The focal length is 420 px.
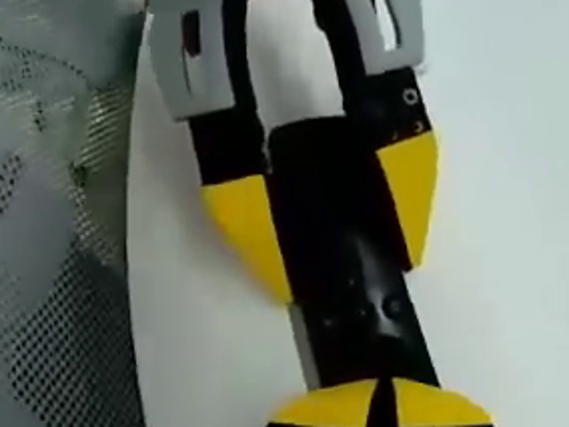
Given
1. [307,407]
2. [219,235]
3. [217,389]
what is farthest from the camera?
[219,235]

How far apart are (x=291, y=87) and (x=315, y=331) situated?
4.77 inches

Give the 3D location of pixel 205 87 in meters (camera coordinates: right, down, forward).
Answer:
(-0.026, -0.039, 0.128)

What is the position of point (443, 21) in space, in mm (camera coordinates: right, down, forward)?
(88, -111, 212)

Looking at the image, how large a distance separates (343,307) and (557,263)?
0.297 ft

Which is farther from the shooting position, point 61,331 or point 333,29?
point 61,331

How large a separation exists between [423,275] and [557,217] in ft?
0.22

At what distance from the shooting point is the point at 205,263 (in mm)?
170

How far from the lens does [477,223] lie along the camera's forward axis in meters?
0.16

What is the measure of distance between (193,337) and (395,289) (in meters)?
0.08

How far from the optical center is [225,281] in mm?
165

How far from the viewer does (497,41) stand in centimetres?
20.1

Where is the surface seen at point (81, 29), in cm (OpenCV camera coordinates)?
(-13.7, -11.2, 23.3)

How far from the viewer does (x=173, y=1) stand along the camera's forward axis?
0.390ft

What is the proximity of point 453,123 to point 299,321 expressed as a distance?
0.11 meters

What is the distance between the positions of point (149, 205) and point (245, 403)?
0.09 meters

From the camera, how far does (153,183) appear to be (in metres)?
0.19

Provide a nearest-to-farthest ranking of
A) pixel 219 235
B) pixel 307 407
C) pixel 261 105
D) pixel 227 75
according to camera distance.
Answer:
1. pixel 307 407
2. pixel 227 75
3. pixel 219 235
4. pixel 261 105

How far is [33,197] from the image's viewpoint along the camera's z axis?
213mm

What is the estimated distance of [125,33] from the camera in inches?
10.22

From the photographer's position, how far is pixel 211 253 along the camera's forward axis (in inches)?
6.73

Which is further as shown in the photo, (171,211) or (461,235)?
(171,211)

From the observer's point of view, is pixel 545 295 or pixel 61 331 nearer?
pixel 545 295
